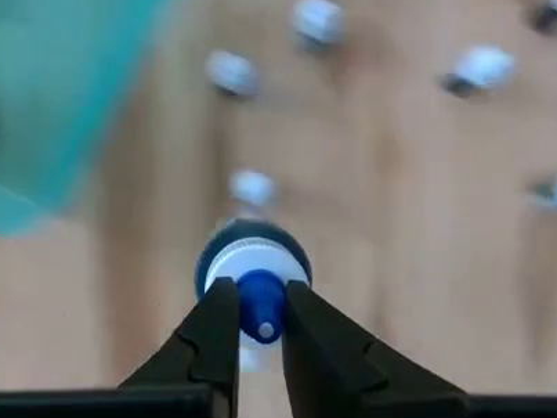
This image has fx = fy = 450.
What depth would a depth sensor at the camera report for the point at (256,262) in centimetres?
The point at (256,262) sits 11.3cm from the camera.

Next, the distance between the surface at (134,193) and the point at (256,262). Measure in centimetres.
The distance of the surface at (134,193) from the point at (256,262) is about 19.1cm.

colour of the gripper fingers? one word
Black

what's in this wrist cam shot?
A black gripper is at a round object with a blue tip and a white ring, over a surface with several small white-topped items and a teal object in the corner.

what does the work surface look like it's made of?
It looks like wood.

